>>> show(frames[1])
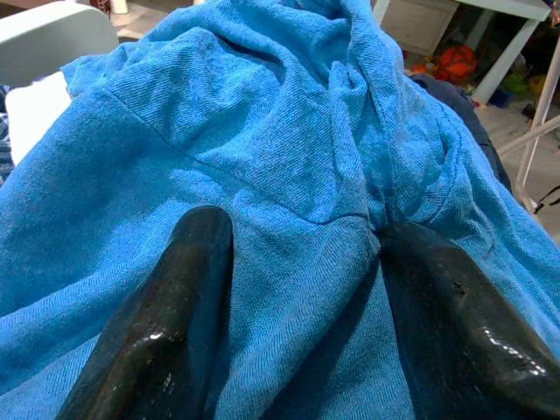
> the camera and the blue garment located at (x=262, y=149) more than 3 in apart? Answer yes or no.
Yes.
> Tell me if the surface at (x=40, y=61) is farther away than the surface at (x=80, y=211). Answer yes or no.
Yes.
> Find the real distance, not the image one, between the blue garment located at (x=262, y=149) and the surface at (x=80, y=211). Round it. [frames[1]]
2 in.
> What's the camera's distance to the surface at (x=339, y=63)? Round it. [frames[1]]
5 in.
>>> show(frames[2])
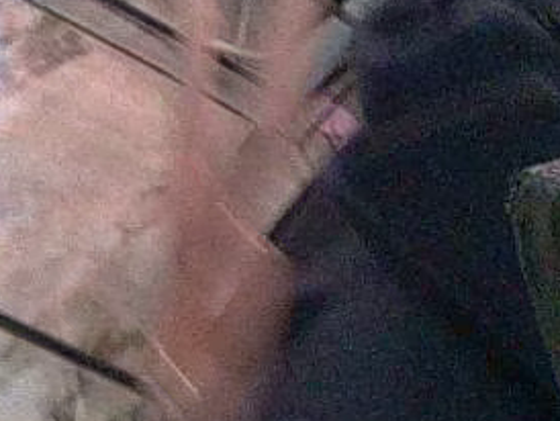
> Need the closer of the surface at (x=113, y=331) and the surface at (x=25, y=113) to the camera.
The surface at (x=113, y=331).
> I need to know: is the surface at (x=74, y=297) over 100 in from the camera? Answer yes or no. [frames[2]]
No.
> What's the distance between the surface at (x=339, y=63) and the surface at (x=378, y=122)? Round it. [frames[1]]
1 in.
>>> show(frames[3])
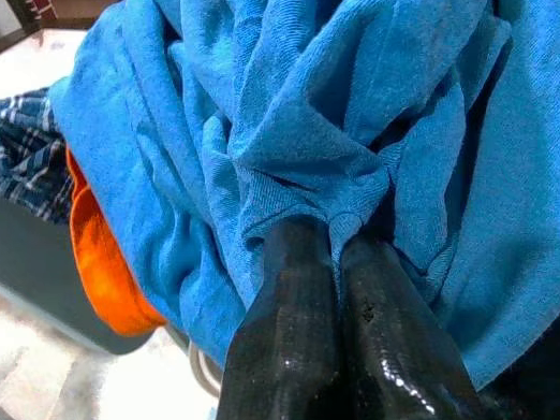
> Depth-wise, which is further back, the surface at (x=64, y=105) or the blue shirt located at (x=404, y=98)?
The surface at (x=64, y=105).
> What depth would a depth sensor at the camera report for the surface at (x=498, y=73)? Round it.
4 in.
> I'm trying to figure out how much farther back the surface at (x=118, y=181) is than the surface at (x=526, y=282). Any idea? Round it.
3 in.
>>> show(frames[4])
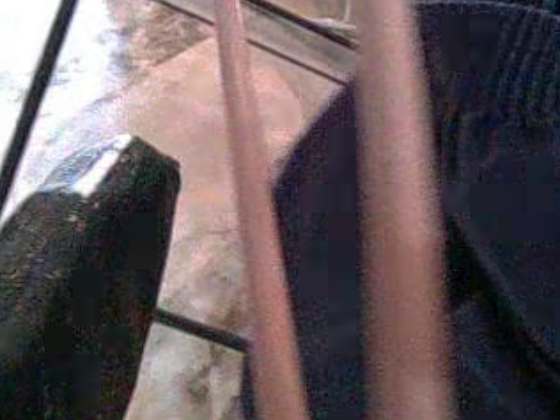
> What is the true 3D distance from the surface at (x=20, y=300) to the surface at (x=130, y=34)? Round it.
47 in.
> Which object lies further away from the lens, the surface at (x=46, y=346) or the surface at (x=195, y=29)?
The surface at (x=195, y=29).
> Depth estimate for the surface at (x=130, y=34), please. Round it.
47 in.
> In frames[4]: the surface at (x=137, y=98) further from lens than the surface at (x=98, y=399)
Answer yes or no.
Yes.
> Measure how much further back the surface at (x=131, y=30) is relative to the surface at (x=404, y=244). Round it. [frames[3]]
3 in.
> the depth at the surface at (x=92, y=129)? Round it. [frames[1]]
4 in.
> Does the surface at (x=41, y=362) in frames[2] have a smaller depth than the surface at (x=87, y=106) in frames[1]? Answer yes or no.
No.
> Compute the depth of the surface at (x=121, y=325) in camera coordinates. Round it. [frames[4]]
3 in.
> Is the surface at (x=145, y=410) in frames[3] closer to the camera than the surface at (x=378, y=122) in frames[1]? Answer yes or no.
No.
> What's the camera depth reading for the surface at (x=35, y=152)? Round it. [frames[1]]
4 in.
